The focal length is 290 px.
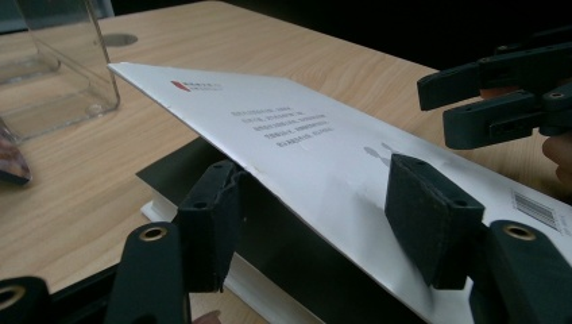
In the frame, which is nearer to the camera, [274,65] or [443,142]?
[443,142]

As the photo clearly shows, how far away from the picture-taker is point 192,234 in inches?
2.63

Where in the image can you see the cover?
(304, 127)

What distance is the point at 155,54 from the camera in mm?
353

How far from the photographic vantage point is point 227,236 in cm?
7.7

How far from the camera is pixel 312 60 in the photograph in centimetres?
38.9

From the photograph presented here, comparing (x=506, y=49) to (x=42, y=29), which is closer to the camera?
(x=506, y=49)

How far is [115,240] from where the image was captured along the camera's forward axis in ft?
0.53

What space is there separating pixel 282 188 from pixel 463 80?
0.18m

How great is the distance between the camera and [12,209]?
17.1 centimetres

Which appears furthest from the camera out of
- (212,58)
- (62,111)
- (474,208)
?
(212,58)

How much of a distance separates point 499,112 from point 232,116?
133 millimetres

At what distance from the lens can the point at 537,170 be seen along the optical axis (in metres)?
0.25

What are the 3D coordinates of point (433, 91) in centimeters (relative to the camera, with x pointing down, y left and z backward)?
(-5.1, -10.4, -20.6)

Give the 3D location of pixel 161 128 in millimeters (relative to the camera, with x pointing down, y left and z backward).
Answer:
(-28, 105, -244)

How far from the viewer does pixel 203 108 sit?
0.349 ft

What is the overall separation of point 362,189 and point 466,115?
86 mm
